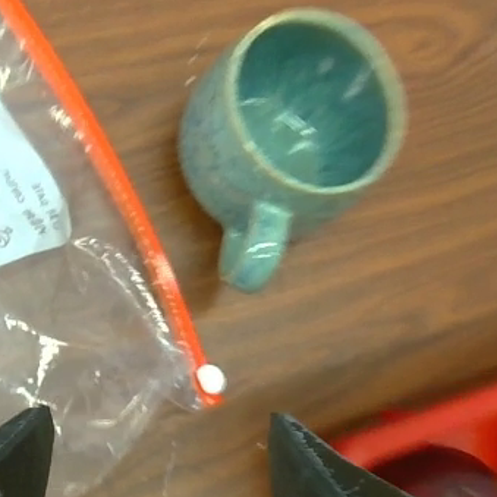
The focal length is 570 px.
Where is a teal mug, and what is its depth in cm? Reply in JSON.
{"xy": [292, 123], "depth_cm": 35.2}
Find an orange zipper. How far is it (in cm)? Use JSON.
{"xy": [132, 216], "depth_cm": 32.0}
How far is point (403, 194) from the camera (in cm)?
38.0
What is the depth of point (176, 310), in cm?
32.5
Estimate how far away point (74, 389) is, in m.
0.31
